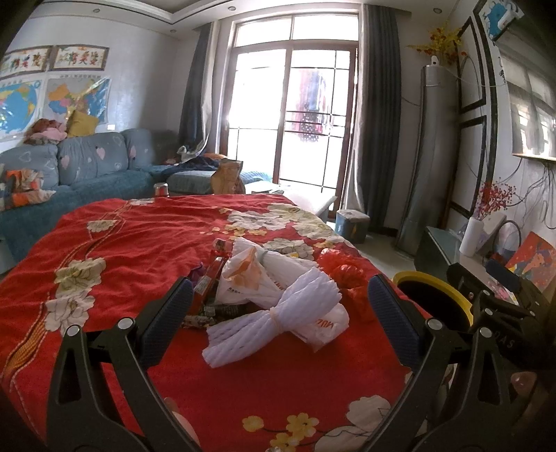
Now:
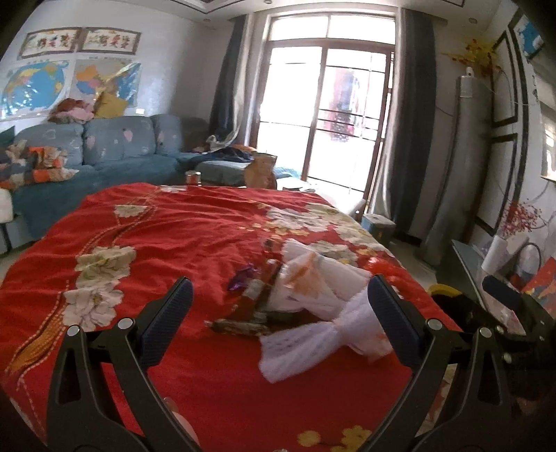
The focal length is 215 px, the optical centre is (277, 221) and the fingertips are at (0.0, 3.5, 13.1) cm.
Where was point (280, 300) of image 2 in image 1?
[225, 293]
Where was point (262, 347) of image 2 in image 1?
[209, 337]
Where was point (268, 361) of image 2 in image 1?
[210, 349]
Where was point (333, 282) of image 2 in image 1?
[275, 274]
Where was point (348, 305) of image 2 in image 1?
[284, 294]
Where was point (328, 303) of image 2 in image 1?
[271, 294]
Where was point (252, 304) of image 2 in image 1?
[201, 299]
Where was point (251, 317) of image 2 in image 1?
[201, 311]
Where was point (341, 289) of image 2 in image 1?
[283, 280]
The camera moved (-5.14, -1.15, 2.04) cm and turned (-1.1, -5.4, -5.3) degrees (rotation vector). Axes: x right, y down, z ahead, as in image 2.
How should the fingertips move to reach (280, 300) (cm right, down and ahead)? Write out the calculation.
Match in image 1: (225, 293)
Lens distortion: too large to triangulate
Depth by eye ≈ 22.6 cm
Right of the camera ≈ 0.3 cm
Down from the camera ≈ 8.8 cm
Offset = (right, down, depth) - fingertips = (0.3, 8.8, 22.6) - (0.0, 3.5, 13.1) = (0.3, 5.3, 9.5) cm
Would the fingertips close on that exact spot? no
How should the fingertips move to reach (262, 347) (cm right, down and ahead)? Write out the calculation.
Match in image 1: (209, 337)
Lens distortion: too large to triangulate
Depth by eye ≈ 18.9 cm
Right of the camera ≈ -1.6 cm
Down from the camera ≈ 12.8 cm
Offset = (right, down, depth) - fingertips = (-1.6, 12.8, 18.9) - (0.0, 3.5, 13.1) = (-1.6, 9.3, 5.8) cm
Would the fingertips close on that exact spot? no
